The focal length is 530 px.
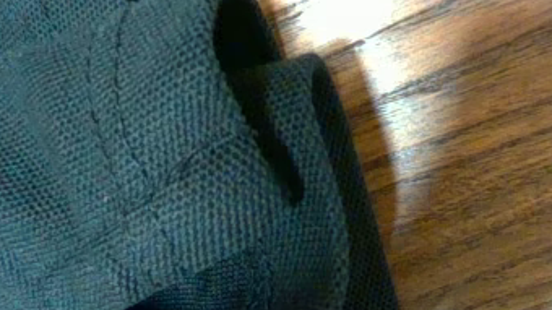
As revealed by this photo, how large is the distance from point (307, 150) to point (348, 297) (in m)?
0.027

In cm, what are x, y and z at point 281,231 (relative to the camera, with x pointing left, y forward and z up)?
(-0.1, 7.7, -1.1)

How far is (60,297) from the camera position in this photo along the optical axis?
0.265 ft

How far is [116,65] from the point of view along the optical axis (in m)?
0.072

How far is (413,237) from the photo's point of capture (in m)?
0.085

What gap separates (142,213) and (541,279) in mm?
63

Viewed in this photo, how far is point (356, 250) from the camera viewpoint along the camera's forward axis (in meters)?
0.082

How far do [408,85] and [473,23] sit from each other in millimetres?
13

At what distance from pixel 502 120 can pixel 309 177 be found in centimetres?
3.1

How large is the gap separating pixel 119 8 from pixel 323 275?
5.0cm

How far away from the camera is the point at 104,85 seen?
7.3 centimetres

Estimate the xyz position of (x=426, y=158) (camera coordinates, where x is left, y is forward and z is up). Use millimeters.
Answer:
(-24, 82, -1)

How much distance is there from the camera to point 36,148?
7.9 centimetres

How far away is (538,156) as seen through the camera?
77mm

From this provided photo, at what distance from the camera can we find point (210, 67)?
6.6 cm

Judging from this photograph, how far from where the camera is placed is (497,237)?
8.1 cm

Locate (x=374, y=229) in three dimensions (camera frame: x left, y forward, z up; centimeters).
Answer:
(-1.6, 8.3, -1.2)

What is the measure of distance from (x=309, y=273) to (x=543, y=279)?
0.039 metres
